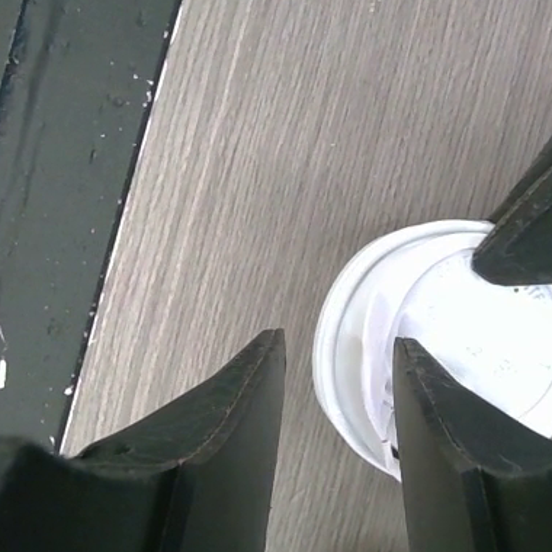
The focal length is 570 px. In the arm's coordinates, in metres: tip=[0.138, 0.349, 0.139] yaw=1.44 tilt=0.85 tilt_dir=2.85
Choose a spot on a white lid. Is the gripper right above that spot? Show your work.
White lid: pixel (468, 324)
Going straight down, the gripper lands at: (323, 339)
Error right in the picture ≈ 0.047 m
Error up in the picture ≈ 0.004 m
Picture right, in the arm's axes = (cos(yaw), sin(yaw)) = (cos(1.44), sin(1.44)) = (0.130, 0.991)
Picture up, in the arm's axes = (-sin(yaw), cos(yaw)) = (-0.991, 0.130)
Move = error right × picture right + error up × picture up = 0.047 × (0.130, 0.991) + 0.004 × (-0.991, 0.130) = (0.002, 0.047) m
New position = tip + move = (0.138, 0.349) + (0.002, 0.047) = (0.140, 0.396) m
Distance to move = √(0.002² + 0.047²) = 0.047 m
Lined up (within 0.02 m)? 0.047 ≥ 0.02, so no
